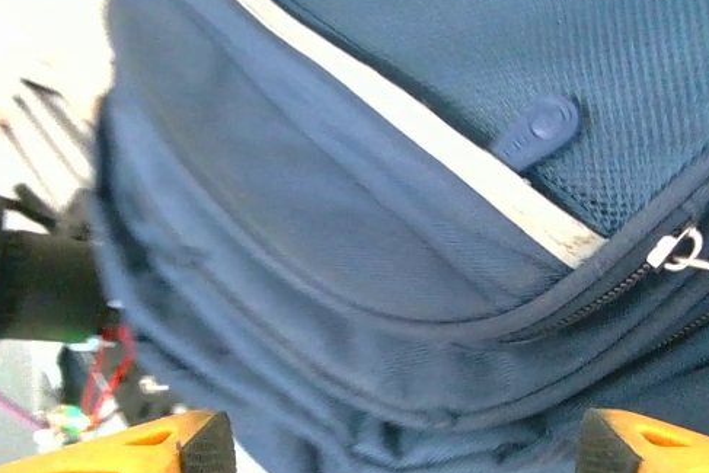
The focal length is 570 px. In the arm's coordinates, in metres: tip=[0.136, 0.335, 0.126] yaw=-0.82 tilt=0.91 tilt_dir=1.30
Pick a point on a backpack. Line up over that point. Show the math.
Backpack: at (470, 168)
Where the gripper would land: (570, 428)
Offset right in the picture ≈ -0.006 m
Offset up in the picture ≈ 0.064 m
Picture right, in the arm's axes = (cos(yaw), sin(yaw)) = (cos(-0.82), sin(-0.82)) = (0.682, -0.731)
Picture up, in the arm's axes = (-sin(yaw), cos(yaw)) = (0.731, 0.682)
Move = offset right × picture right + offset up × picture up = -0.006 × (0.682, -0.731) + 0.064 × (0.731, 0.682) = (0.043, 0.048) m
Goal = tip + move = (0.136, 0.335) + (0.043, 0.048) = (0.179, 0.383) m
Length of the move = √(0.043² + 0.048²) = 0.064 m
Lined up already (within 0.02 m)? 0.064 ≥ 0.02, so no
